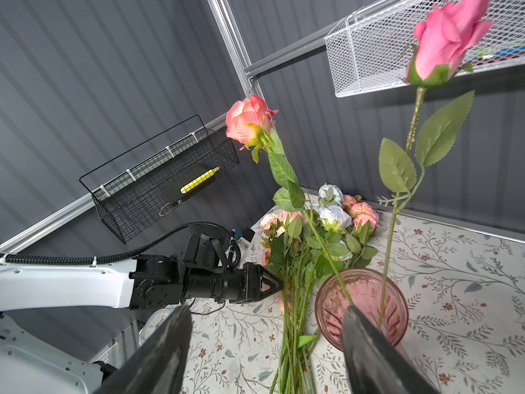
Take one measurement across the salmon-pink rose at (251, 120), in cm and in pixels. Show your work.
True size ≈ 5.2 cm
Opposite edges: (229, 110), (270, 129)
Size in pixels = sqrt((270 - 229)^2 + (129 - 110)^2) = 45 px
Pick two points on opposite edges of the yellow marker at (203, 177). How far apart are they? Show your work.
True size ≈ 12.3 cm
Opposite edges: (181, 192), (219, 167)
Size in pixels = sqrt((219 - 181)^2 + (192 - 167)^2) = 45 px
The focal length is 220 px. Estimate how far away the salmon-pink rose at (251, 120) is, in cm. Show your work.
Depth = focal length * true size / size in pixels = 220 * 5.2 / 45 = 25.4 cm
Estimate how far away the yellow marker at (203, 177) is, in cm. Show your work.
Depth = focal length * true size / size in pixels = 220 * 12.3 / 45 = 60.1 cm
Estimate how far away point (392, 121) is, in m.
0.531
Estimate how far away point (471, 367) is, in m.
0.328
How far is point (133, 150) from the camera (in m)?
0.637
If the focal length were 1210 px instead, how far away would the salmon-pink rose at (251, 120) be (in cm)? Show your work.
Depth = focal length * true size / size in pixels = 1210 * 5.2 / 45 = 139.8 cm
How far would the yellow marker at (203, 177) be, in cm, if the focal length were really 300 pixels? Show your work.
Depth = focal length * true size / size in pixels = 300 * 12.3 / 45 = 82.0 cm
